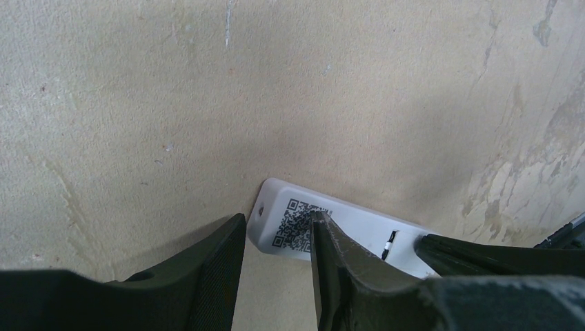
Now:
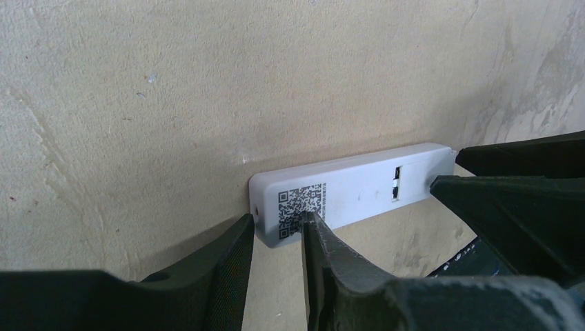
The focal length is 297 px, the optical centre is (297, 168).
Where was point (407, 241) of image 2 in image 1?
hidden
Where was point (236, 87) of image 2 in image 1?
[246, 152]
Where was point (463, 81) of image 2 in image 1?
[470, 137]
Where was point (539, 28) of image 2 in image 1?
[549, 84]
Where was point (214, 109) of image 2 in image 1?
[224, 173]
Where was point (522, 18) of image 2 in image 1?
[532, 76]
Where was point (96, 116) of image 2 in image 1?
[117, 181]
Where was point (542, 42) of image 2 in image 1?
[553, 97]
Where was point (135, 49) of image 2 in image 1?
[156, 123]
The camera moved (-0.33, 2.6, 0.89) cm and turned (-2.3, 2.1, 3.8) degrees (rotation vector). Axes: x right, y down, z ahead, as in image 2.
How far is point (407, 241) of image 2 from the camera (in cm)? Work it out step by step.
Match in image 1: hidden, so can't triangulate
Depth ≈ 24.7 cm
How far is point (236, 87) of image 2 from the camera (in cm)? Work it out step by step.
Match in image 1: (246, 152)
Lens distortion: small
With the camera's turn undone = (246, 152) rotated by (2.3, -2.1, -3.8) degrees = (233, 144)
Shift in y = 144 − 87 = 57 px
Pixels from centre = 144 − 168 = -24 px
Depth = (focal length × move down − pixels from centre × move ahead) ÷ shift = (297 × 2.6 − (-24) × 0.89) ÷ 57 = (772.2 − (-21.36)) ÷ 57 = 793.56 ÷ 57 = 13.9 cm
